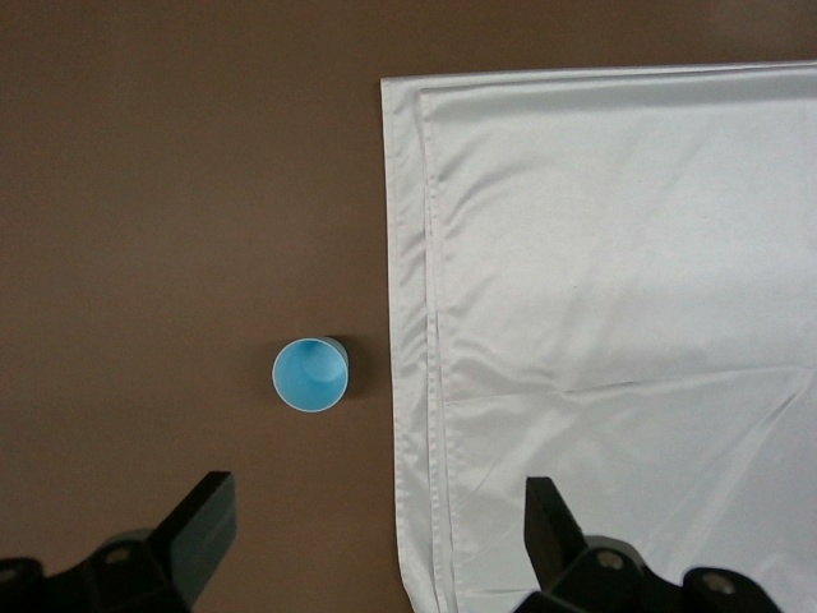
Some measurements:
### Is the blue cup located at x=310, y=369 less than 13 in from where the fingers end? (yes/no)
No

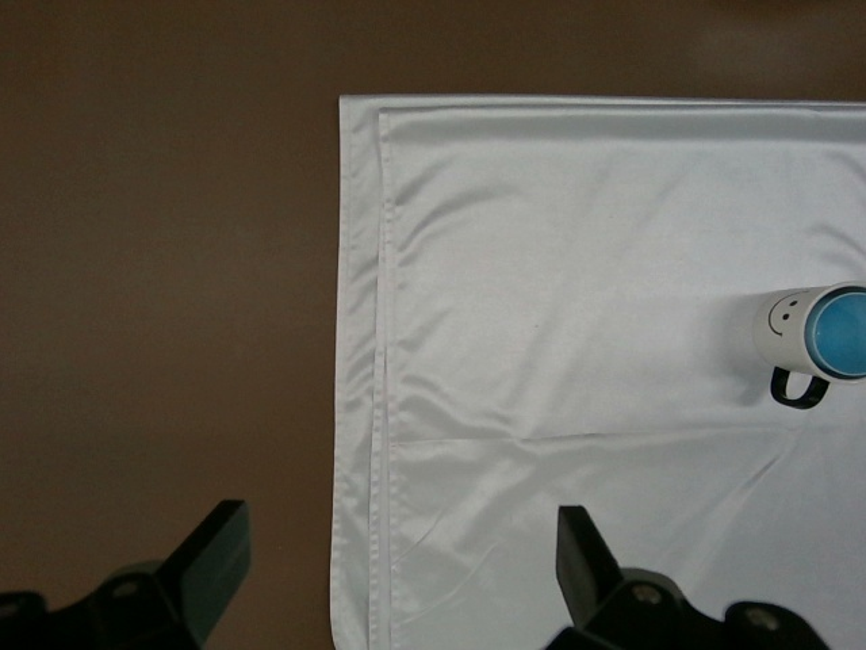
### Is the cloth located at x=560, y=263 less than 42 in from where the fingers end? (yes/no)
Yes

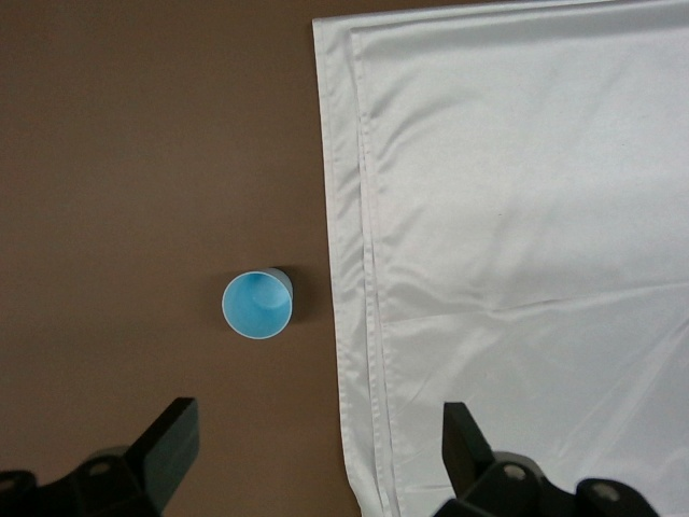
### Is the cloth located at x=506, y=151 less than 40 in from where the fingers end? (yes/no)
Yes

